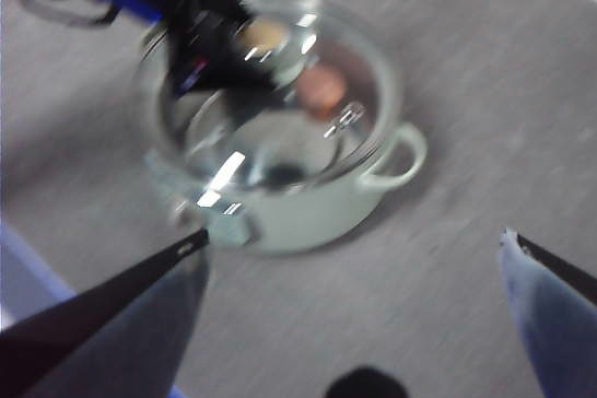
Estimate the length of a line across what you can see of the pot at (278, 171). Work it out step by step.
True span ≈ 23.2 cm
Opposite edges: (148, 167), (398, 82)
Span in pixels = sqrt((398 - 148)^2 + (167 - 82)^2) = 264 px
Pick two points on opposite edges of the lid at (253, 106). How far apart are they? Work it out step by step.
True span ≈ 21.9 cm
Opposite edges: (159, 151), (378, 47)
Span in pixels = sqrt((378 - 159)^2 + (151 - 47)^2) = 242 px
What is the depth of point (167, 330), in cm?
10.4
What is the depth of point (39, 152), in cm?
54.9
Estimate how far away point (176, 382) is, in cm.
42.6
